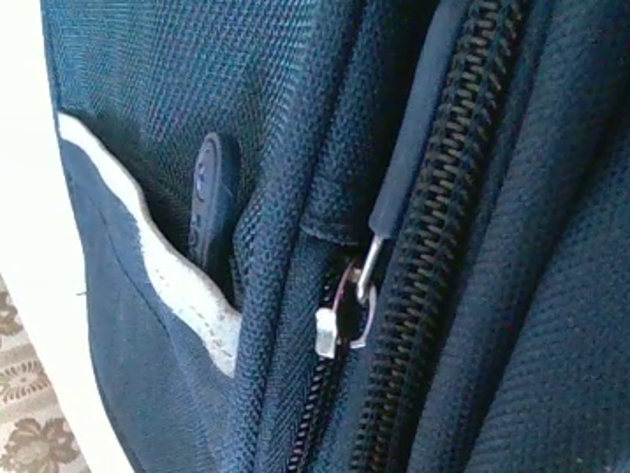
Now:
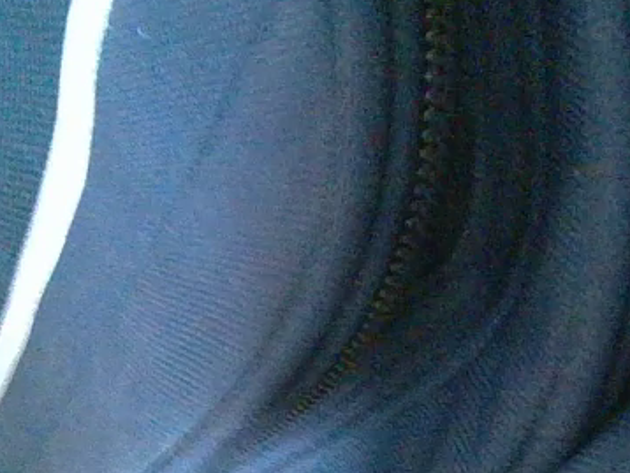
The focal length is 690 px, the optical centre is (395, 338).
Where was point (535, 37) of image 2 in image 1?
moved
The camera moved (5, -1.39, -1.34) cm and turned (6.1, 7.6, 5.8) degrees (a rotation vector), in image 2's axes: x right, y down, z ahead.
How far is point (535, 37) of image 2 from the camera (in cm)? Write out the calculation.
Match in image 1: it moved, so can't triangulate
Estimated depth ≈ 7.8 cm
